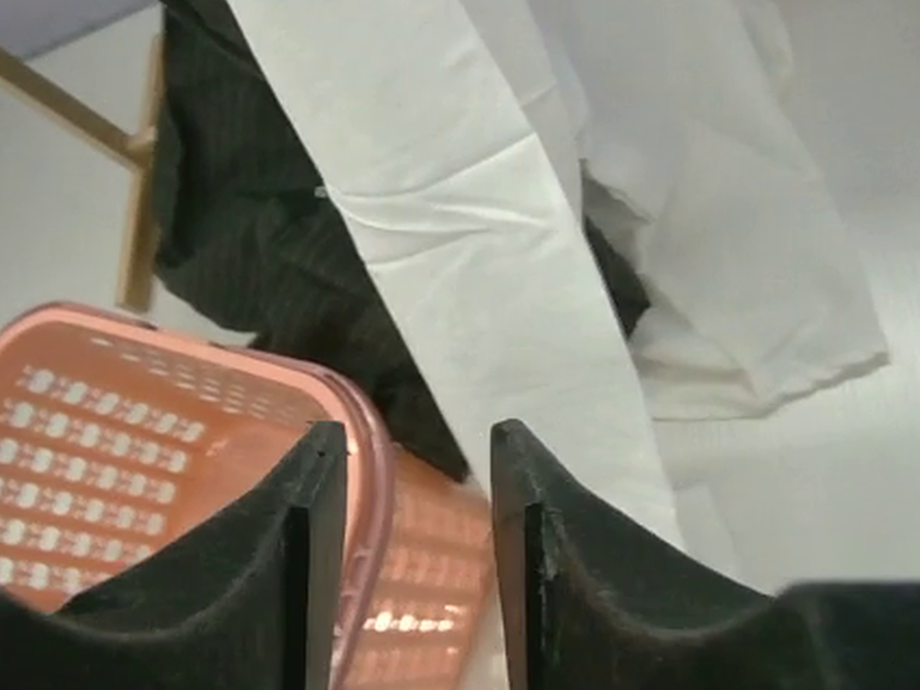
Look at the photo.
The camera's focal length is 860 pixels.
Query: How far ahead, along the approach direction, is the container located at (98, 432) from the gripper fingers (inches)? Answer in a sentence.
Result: The gripper's remaining advance to be level with the container located at (98, 432) is 8.1 inches.
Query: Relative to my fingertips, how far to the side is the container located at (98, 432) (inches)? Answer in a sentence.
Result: Measured sideways from the fingers, the position of the container located at (98, 432) is 7.9 inches left.
